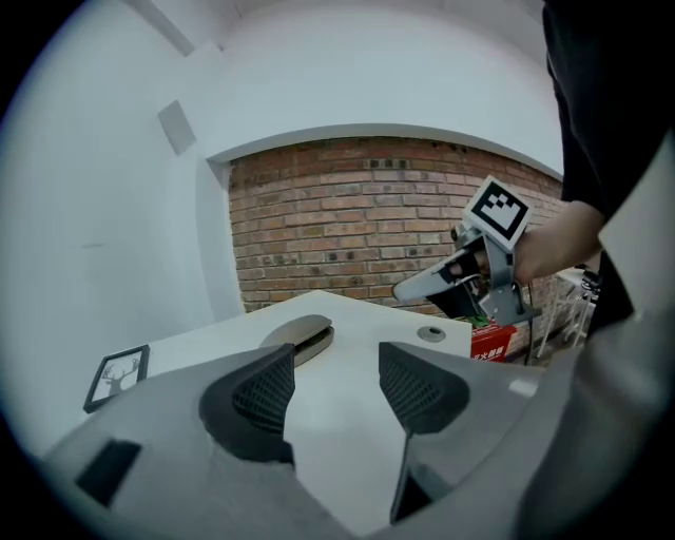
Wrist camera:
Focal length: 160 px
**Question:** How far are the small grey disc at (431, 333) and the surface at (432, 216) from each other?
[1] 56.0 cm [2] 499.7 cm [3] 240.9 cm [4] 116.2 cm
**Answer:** 1

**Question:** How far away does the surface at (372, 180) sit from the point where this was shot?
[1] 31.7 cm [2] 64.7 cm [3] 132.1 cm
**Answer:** 2

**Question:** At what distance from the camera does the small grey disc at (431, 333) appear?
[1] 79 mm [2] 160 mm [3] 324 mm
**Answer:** 3

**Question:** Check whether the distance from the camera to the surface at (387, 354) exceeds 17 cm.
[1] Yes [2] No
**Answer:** 2

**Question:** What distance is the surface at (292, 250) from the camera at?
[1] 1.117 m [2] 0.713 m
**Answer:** 2

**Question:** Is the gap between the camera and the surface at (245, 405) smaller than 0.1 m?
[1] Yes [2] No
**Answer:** 1

